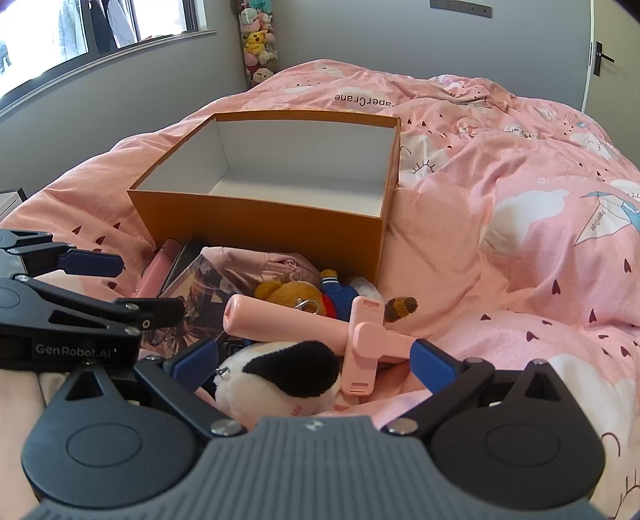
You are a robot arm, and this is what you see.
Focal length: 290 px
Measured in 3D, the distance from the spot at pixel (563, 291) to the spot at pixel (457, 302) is 11.9 centimeters.
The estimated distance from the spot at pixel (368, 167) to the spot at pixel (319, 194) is 8.5 centimeters.
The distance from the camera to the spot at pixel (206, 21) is 149.0 centimeters.
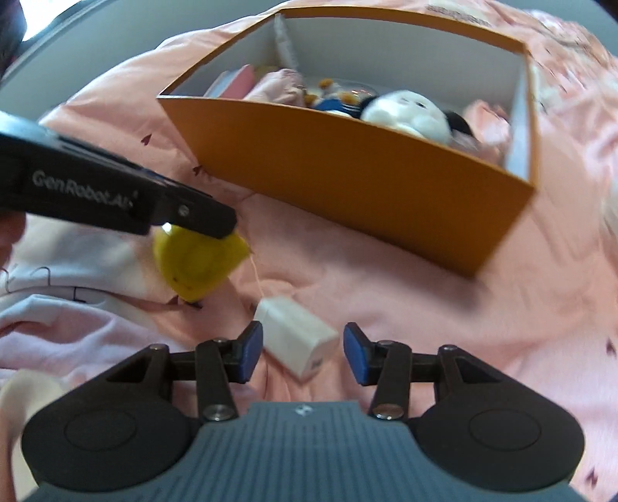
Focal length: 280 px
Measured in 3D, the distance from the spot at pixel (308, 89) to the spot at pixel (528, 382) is 38.4 centimeters.
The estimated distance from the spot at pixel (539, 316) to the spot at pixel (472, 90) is 25.0 centimeters.
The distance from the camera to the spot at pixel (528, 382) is 12.3 centimeters.
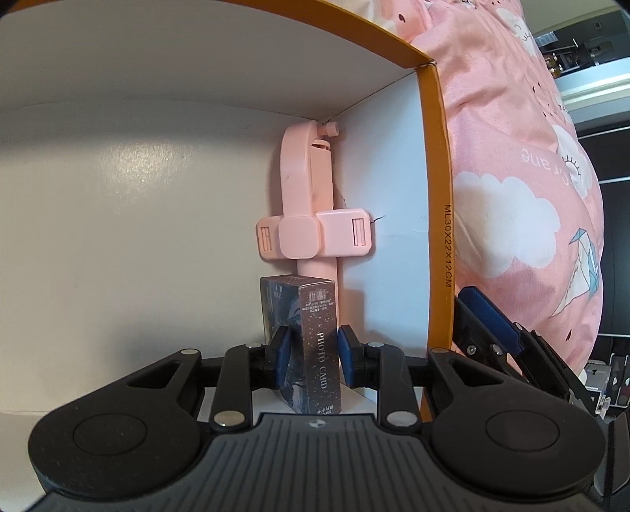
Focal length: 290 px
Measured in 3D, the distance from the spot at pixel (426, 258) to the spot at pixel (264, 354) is 9.2 centimeters.
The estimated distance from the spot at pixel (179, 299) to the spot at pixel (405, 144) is 16.3 centimeters.
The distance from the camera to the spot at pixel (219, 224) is 18.1 centimeters.
